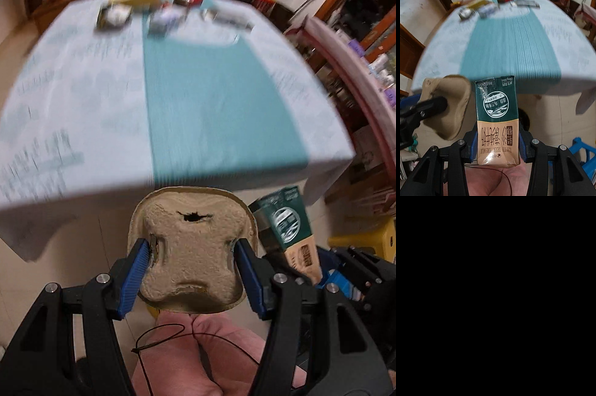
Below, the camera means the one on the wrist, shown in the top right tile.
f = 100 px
Q1. Estimate the milk carton at (497, 118)'s real width, not how big it looks in the image.
A: 4.0cm
B: 1.9cm
A1. A

Q2. Give the depth of the milk carton at (497, 118) relative to the camera.
A: 9.0cm
B: 18.6cm
A2. A

